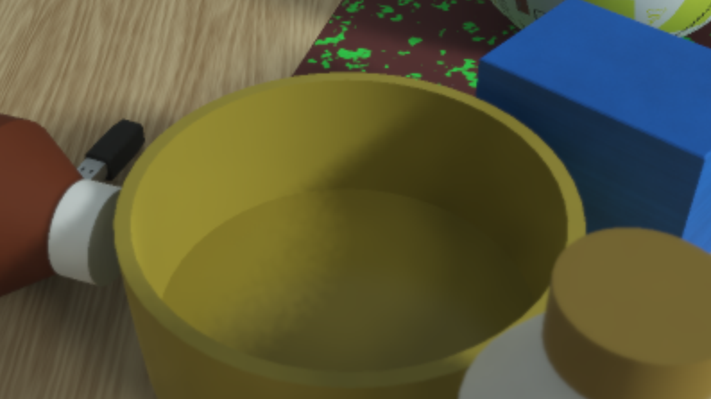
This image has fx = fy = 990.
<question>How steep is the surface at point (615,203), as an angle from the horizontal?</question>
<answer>90°</answer>
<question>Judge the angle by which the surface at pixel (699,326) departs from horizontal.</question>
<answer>0°</answer>
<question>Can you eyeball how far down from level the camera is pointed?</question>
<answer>41°</answer>
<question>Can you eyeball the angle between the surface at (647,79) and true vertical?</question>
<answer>90°</answer>
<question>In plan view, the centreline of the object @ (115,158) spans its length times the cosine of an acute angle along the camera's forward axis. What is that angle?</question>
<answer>21°</answer>
